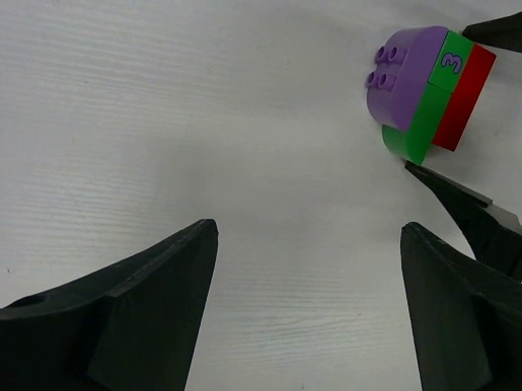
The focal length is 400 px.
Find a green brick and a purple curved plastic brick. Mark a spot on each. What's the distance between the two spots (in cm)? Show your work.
Green brick: pixel (456, 51), depth: about 22.8 cm
Purple curved plastic brick: pixel (406, 59), depth: about 22.0 cm
Gap across the image: about 3.2 cm
Depth gap = 22.8 - 22.0 = 0.8 cm
Total distance = sqrt(gap across the image^2 + depth gap^2) = sqrt(3.2^2 + 0.8^2) = 3.3 cm
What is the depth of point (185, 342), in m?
0.119
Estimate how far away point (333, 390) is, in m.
0.321
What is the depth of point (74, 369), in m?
0.066
